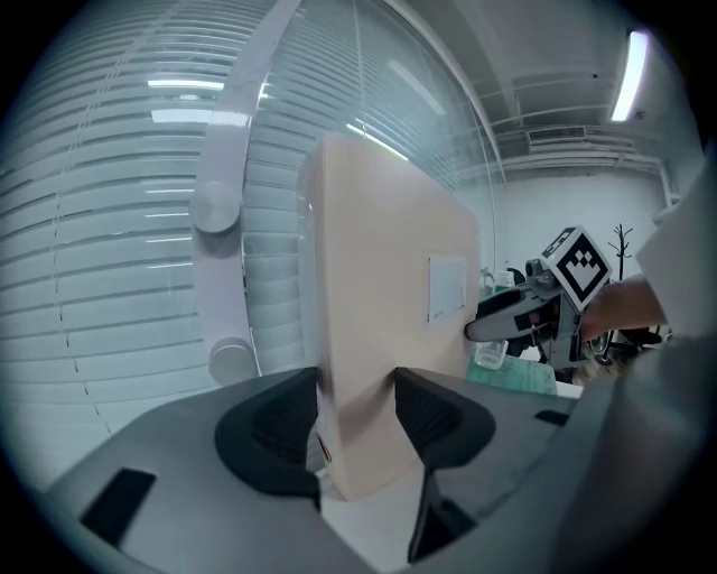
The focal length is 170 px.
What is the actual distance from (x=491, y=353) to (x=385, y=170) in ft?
1.307

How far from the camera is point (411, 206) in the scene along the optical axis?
106mm

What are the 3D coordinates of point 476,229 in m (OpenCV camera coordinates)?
(0.137, -0.066, 0.167)

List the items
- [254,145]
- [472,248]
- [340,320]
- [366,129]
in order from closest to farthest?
[340,320] < [254,145] < [472,248] < [366,129]

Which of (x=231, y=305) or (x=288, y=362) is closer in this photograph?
(x=231, y=305)

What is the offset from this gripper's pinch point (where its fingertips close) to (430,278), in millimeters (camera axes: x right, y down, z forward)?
(46, -59, 9)

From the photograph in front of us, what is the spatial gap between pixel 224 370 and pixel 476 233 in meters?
0.271

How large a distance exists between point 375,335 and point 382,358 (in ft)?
0.056

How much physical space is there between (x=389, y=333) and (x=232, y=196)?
0.137 meters

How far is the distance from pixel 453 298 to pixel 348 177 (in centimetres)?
12.7

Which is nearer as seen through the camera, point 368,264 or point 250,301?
point 368,264

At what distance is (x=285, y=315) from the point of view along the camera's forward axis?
147 millimetres

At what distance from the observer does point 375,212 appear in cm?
9.3

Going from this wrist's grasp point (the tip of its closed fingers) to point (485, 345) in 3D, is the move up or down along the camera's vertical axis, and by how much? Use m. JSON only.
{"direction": "down", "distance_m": 0.076}

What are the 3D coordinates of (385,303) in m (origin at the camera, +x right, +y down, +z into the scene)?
(0.017, 0.010, 0.100)

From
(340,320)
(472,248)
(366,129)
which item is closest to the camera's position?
(340,320)

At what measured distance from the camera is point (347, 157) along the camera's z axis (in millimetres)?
79

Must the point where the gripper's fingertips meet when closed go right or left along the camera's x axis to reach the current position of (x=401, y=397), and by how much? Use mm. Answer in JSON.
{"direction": "right", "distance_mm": 18}

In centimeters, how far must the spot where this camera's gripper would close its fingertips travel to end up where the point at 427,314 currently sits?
5.5

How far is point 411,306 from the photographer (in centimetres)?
11.1

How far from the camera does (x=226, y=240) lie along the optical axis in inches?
3.62

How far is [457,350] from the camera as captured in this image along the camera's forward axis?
0.501ft

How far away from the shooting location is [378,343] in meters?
0.099

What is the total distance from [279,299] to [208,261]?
2.64 inches

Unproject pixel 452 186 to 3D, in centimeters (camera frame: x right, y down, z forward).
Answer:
(24.9, -26.6, 37.8)

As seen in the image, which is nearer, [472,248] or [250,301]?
[250,301]

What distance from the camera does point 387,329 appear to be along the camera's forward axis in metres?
0.102
